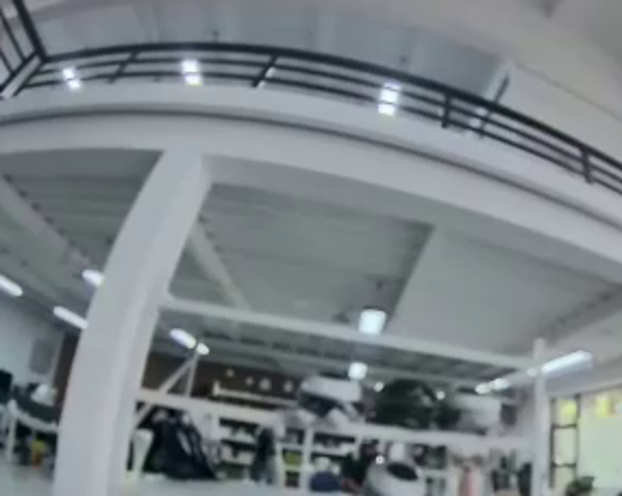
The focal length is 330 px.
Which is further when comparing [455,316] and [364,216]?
[455,316]

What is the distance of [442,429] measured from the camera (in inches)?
50.49

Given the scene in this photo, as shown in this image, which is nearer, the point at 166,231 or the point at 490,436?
the point at 490,436

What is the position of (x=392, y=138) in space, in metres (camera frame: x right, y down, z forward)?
(0.397, -0.596, 1.766)

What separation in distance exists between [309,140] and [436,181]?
70.5 centimetres

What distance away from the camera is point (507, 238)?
1695 millimetres

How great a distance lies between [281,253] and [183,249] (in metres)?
0.843

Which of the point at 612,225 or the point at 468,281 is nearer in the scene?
the point at 612,225

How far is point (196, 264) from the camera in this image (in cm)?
346.8

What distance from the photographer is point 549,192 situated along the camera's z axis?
1623mm

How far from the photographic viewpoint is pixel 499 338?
3456mm

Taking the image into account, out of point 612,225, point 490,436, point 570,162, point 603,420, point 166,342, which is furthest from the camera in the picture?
point 166,342

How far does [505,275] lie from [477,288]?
1.202ft

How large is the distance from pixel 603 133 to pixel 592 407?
4.423 m

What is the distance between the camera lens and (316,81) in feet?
8.422

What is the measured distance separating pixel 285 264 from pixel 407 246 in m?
1.232

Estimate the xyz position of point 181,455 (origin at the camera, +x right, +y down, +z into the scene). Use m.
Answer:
(-0.762, 1.012, 1.585)

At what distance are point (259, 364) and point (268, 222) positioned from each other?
3793 millimetres

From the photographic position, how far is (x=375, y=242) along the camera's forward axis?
8.489ft

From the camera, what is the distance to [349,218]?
7.952 ft

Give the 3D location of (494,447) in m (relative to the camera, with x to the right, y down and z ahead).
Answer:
(0.762, 0.865, 1.092)

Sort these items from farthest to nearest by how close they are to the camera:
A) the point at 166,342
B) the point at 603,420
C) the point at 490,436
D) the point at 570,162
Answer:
the point at 166,342, the point at 603,420, the point at 570,162, the point at 490,436

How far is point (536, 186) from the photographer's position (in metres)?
1.633
